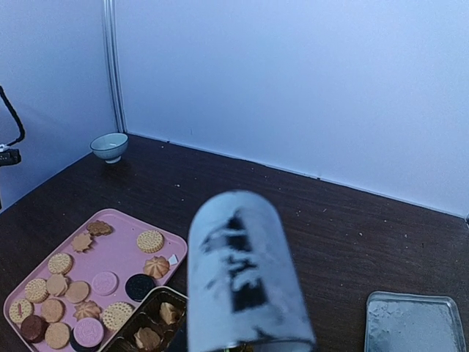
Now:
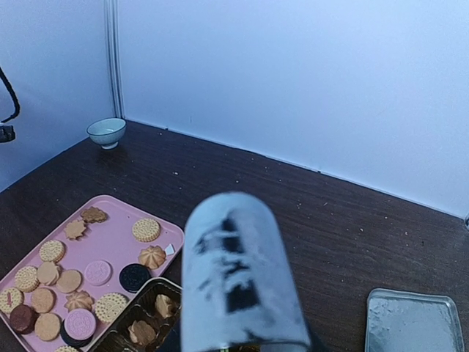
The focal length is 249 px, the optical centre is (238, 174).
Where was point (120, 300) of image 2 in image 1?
[126, 308]
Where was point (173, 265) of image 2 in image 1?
[176, 274]
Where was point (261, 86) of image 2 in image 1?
[258, 96]
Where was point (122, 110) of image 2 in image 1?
[124, 124]
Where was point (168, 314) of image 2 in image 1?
[172, 321]
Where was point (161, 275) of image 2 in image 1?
[165, 284]
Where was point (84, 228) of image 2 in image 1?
[90, 241]
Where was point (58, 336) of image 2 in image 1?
[68, 344]
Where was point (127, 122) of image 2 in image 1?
[129, 136]
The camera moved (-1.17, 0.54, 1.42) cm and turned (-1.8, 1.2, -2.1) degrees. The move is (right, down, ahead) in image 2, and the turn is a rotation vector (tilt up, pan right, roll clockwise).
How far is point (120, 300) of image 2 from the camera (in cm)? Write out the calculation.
Match in image 1: (126, 308)
Lens distortion: too large to triangulate
Estimated depth ≈ 27.7 cm
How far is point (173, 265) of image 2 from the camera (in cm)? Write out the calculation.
Match in image 1: (176, 274)
Lens distortion: too large to triangulate
Estimated depth ≈ 35.1 cm
